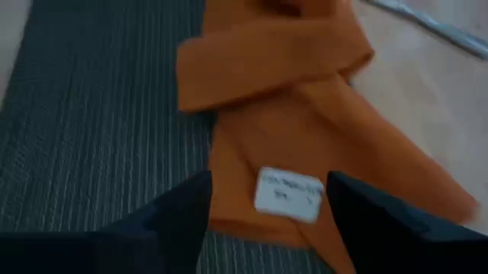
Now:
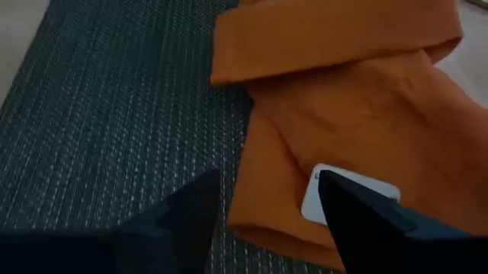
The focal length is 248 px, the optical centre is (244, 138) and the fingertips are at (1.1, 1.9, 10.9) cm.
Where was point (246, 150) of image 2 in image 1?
[212, 158]
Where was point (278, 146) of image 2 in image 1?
[236, 155]
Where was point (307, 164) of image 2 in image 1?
[256, 167]
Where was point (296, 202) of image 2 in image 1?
[249, 197]
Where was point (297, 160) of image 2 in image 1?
[250, 165]
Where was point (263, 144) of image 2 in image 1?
[225, 154]
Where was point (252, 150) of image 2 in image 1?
[217, 158]
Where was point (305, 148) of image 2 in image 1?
[255, 155]
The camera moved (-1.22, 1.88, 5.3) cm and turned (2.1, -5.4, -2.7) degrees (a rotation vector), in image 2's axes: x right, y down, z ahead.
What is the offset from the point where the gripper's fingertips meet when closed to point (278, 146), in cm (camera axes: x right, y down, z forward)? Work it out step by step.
Same point in image 1: (236, 155)
Lens distortion: small
Without the rotation = (236, 155) rotated by (-2.1, 5.4, 2.7) degrees = (258, 164)
Parallax in x = 258 - 278 = -20 px
Pixels from centre = 258 - 244 = 14 px
Depth = (focal length * move right - pixels from centre * move ahead) / parallax = (248 * (-1.22) - 14 * 5.3) / (-20) = (-302.56 - 74.2) / (-20) = -376.76 / (-20) = 18.8 cm
Right of the camera = (x - centre x) * depth / focal length = (278 - 244) * 18.8 / 248 = 2.6 cm
Down from the camera = (y - centre y) * depth / focal length = (146 - 138) * 18.8 / 248 = 0.6 cm
Offset = (right, down, depth) - fingertips = (2.6, 0.6, 18.8) - (1.1, 1.9, 10.9) = (1.5, -1.3, 7.9) cm
If I closed now, would that point be between the fingertips? no
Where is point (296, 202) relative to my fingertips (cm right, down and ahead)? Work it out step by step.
Same point in image 1: (249, 197)
Lens distortion: small
Without the rotation = (249, 197) rotated by (-2.1, 5.4, 2.7) degrees = (270, 208)
Parallax in x = 270 - 296 = -26 px
Pixels from centre = 270 - 244 = 26 px
Depth = (focal length * move right - pixels from centre * move ahead) / parallax = (248 * (-1.22) - 26 * 5.3) / (-26) = (-302.56 - 137.8) / (-26) = -440.36 / (-26) = 16.9 cm
Right of the camera = (x - centre x) * depth / focal length = (296 - 244) * 16.9 / 248 = 3.5 cm
Down from the camera = (y - centre y) * depth / focal length = (202 - 138) * 16.9 / 248 = 4.4 cm
Offset = (right, down, depth) - fingertips = (3.5, 4.4, 16.9) - (1.1, 1.9, 10.9) = (2.4, 2.5, 6.0) cm
If I closed now, would that point be between the fingertips? no
